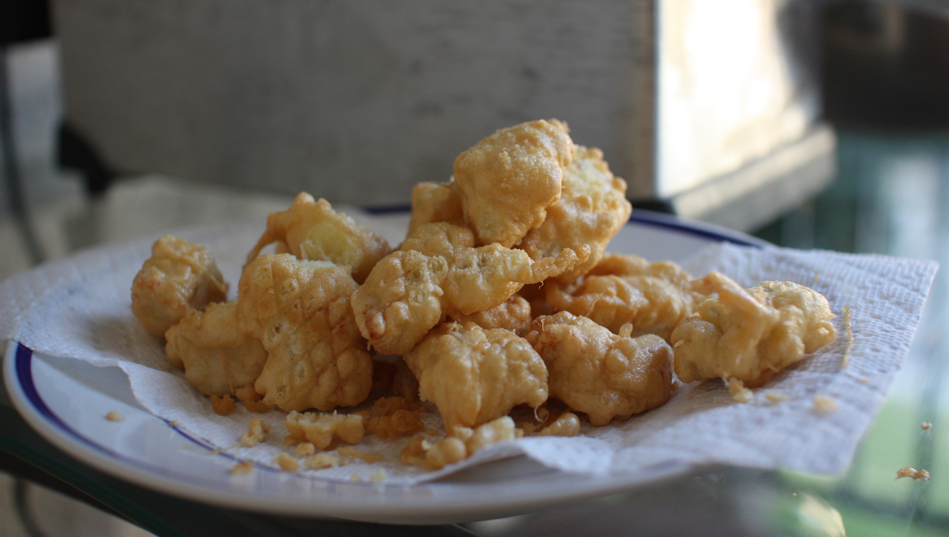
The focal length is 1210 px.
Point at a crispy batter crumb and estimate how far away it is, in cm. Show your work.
Location: (325, 427)
Edge pixels: (285, 423), (364, 430)
Size in the image = sqrt((364 - 285)^2 + (430 - 423)^2) = 79 px
True size: about 2.0 cm
Depth = focal length * true size / size in the image = 1210 * 2.0 / 79 = 30.6 cm
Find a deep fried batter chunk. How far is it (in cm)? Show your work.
Location: (443, 283)
Edge pixels: (354, 311), (585, 247)
Size in the image = sqrt((585 - 354)^2 + (311 - 247)^2) = 240 px
True size: about 6.3 cm
Depth = focal length * true size / size in the image = 1210 * 6.3 / 240 = 31.8 cm
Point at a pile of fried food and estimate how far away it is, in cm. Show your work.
Location: (464, 314)
Edge pixels: (141, 323), (825, 300)
Size in the image = sqrt((825 - 141)^2 + (323 - 300)^2) = 684 px
True size: about 18.3 cm
Depth = focal length * true size / size in the image = 1210 * 18.3 / 684 = 32.4 cm
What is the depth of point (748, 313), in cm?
30.4
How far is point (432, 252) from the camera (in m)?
0.324
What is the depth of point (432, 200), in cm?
34.3
